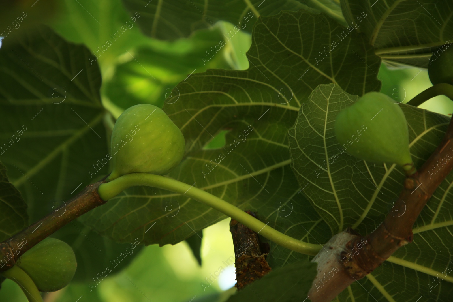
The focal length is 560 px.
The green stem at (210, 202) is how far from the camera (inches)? 10.3
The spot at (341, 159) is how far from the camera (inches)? 11.4
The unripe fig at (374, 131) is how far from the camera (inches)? 9.5
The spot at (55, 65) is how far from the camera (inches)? 15.4
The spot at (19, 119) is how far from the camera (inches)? 15.2
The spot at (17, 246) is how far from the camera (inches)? 9.6
